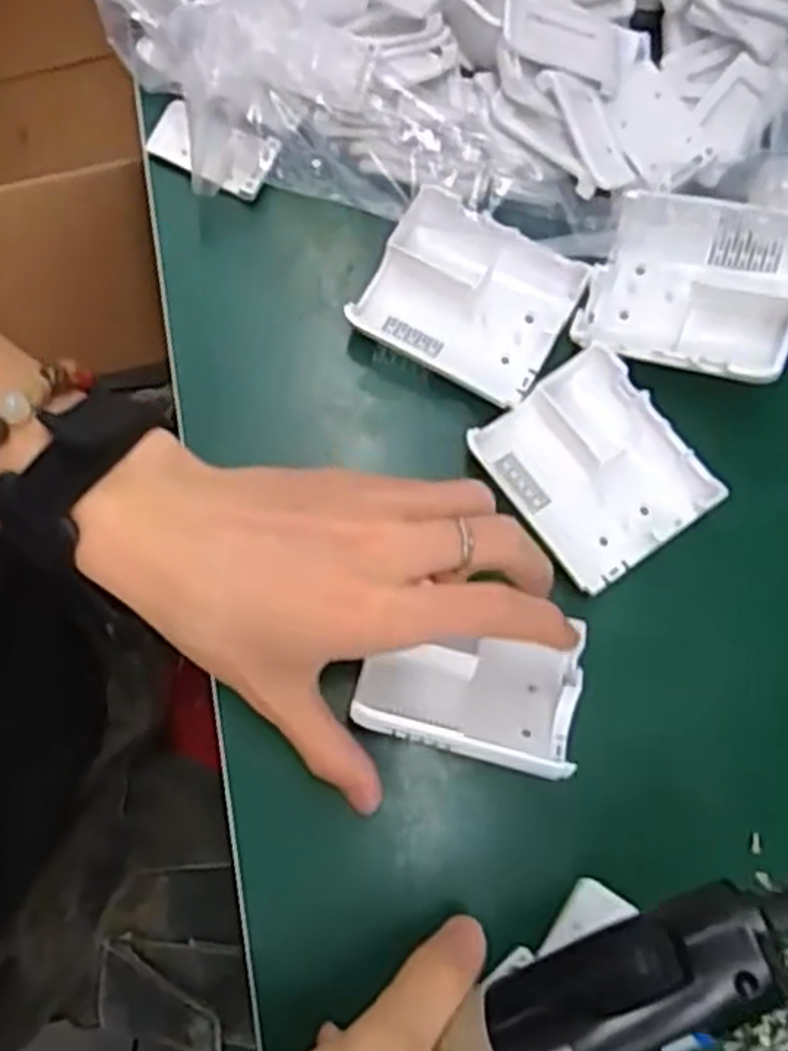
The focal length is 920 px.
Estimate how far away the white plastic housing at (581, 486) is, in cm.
36.5
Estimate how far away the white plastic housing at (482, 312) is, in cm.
37.8
